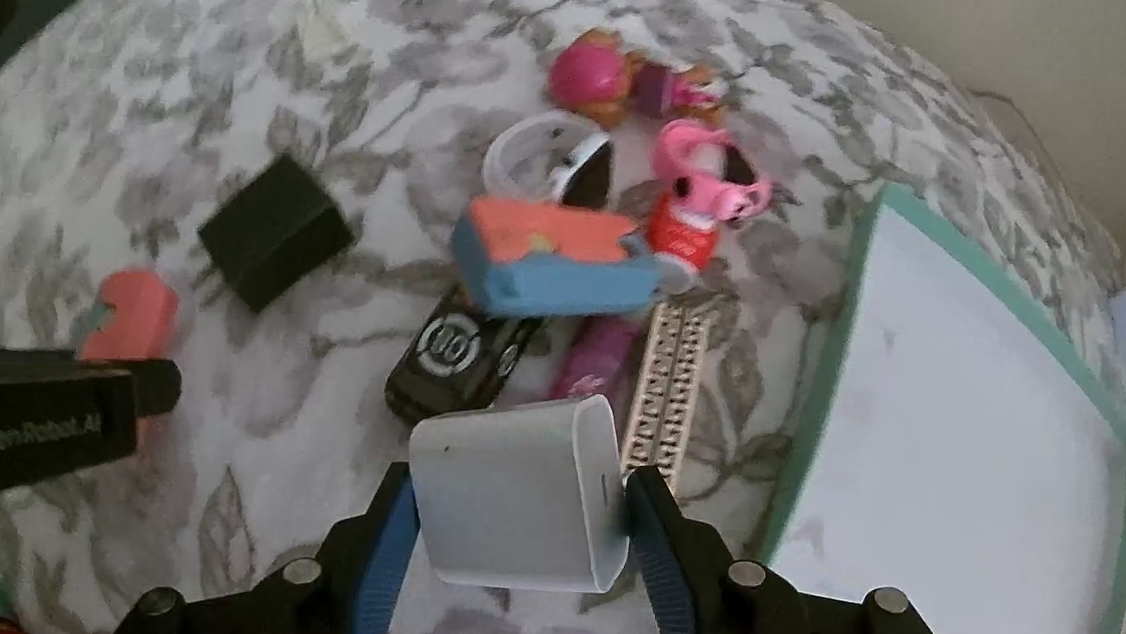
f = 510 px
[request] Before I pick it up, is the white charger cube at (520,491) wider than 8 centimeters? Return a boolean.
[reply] false
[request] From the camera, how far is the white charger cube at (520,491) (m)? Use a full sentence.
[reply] Seen from the camera, the white charger cube at (520,491) lies at a depth of 0.099 meters.
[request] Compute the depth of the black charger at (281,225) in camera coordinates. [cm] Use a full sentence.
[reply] Seen from the camera, the black charger at (281,225) lies at a depth of 16.9 centimeters.
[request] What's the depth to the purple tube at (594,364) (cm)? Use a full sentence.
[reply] In camera coordinates, the purple tube at (594,364) has a depth of 16.8 centimeters.
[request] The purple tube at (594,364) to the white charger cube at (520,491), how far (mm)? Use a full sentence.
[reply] distance from the purple tube at (594,364) to the white charger cube at (520,491) is roughly 76 millimeters
